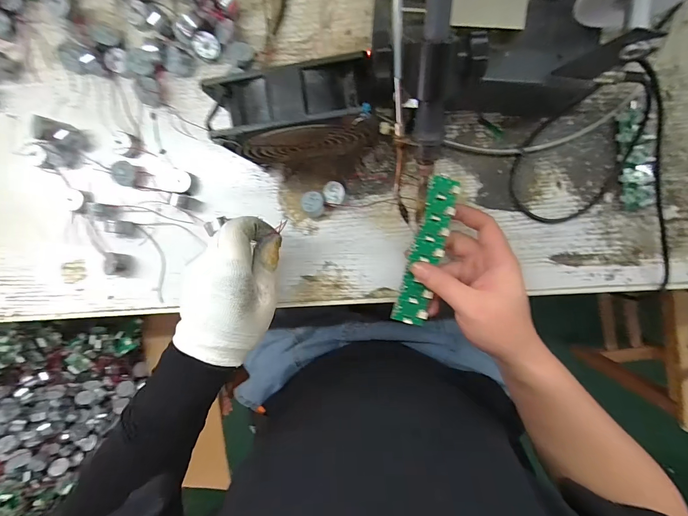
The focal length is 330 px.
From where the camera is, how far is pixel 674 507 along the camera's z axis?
0.301m

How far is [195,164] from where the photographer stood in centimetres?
35.9

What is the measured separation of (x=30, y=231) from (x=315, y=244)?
316 millimetres

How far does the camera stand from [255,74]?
0.233 m

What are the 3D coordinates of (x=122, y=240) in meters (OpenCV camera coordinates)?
(-0.235, -0.019, 0.355)

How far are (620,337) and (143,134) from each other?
1.190 m

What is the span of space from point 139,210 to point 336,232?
21.3 centimetres

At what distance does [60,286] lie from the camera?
0.374m

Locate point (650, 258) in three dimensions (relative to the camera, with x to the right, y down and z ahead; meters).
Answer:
(0.307, 0.001, 0.335)

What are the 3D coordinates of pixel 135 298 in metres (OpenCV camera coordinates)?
(-0.230, 0.045, 0.369)

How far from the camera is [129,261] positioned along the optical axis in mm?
359

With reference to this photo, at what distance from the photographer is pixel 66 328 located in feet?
1.627

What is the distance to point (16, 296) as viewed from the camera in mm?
377

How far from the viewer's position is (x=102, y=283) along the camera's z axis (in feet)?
1.213

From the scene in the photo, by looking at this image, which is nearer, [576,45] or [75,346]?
[576,45]

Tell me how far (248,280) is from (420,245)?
0.512 ft

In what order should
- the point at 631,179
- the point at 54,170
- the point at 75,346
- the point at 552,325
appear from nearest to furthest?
1. the point at 631,179
2. the point at 54,170
3. the point at 75,346
4. the point at 552,325

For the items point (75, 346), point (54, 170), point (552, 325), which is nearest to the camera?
point (54, 170)

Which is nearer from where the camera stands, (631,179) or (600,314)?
(631,179)

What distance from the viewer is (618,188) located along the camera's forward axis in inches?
13.00

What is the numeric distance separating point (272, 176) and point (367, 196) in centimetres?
10.4

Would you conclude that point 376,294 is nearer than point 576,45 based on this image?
No

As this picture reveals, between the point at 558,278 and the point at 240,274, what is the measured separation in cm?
31.4
